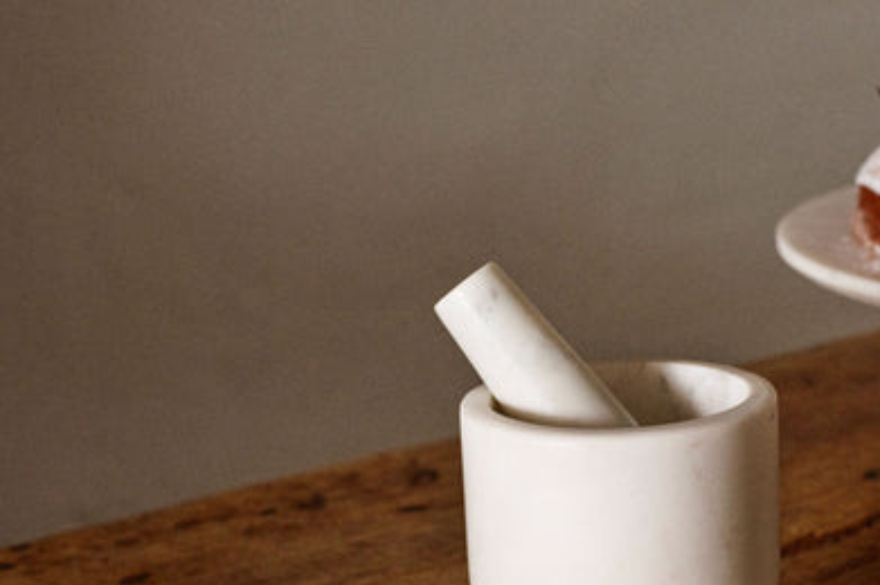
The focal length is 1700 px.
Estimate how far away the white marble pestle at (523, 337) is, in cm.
83.0
